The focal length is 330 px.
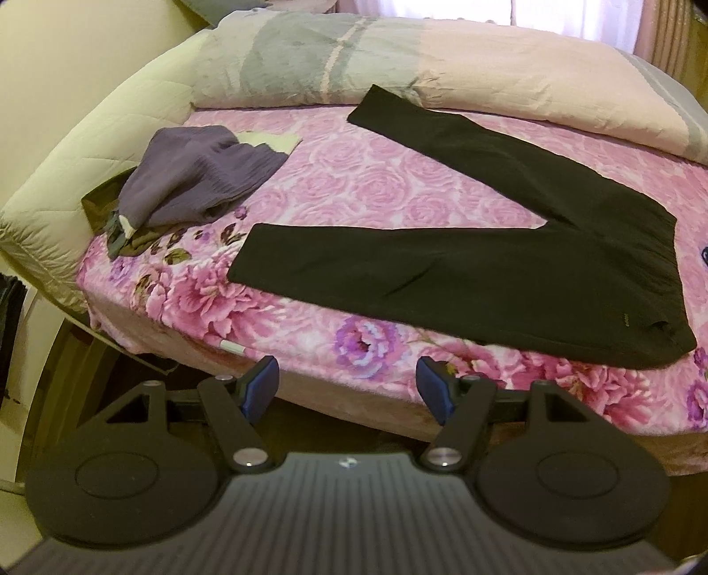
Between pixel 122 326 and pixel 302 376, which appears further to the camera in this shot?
pixel 122 326

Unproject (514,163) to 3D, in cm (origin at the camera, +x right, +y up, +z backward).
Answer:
(36.4, 26.2, -62.5)

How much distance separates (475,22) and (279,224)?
4.042ft

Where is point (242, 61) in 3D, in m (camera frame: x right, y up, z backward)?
(-0.362, 0.762, -0.910)

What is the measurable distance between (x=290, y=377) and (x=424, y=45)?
1046 millimetres

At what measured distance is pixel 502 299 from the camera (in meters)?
0.47

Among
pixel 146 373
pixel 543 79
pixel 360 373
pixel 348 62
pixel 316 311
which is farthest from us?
pixel 146 373

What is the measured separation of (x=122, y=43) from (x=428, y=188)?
132.5cm

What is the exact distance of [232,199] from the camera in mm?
695

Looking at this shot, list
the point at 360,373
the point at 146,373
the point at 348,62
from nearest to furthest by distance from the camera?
the point at 360,373 < the point at 348,62 < the point at 146,373

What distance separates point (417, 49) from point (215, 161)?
2.343ft

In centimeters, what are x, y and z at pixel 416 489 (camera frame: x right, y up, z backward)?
(1.3, -3.8, -5.2)

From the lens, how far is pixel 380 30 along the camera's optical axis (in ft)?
3.14

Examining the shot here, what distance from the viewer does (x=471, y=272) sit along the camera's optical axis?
50.4cm

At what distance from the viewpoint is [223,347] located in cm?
54.2

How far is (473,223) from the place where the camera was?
580 millimetres

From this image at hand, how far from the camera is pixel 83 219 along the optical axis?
748mm

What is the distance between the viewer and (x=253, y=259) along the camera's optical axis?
2.012ft

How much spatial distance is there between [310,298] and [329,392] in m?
0.16

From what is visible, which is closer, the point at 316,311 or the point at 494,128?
the point at 316,311

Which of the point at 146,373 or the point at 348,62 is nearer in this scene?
the point at 348,62

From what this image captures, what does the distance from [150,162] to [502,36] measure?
125.6 cm

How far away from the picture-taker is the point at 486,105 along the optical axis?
733mm
